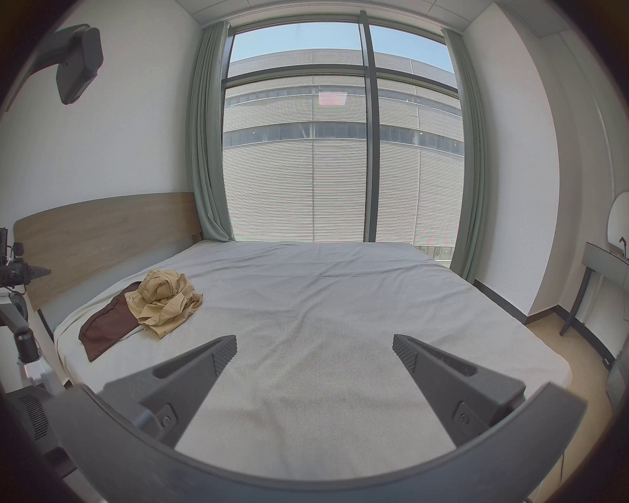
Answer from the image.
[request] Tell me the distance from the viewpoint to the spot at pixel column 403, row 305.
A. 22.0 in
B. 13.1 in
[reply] A.
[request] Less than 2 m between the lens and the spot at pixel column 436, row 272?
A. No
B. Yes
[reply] B.
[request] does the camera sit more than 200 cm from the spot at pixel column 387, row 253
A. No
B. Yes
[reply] A.
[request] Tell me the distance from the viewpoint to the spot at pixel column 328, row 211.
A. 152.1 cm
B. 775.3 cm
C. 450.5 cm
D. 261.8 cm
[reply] A.
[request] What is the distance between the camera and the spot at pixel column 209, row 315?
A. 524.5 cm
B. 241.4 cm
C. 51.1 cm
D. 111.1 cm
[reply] C.
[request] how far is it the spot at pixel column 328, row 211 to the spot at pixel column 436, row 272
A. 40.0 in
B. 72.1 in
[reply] A.
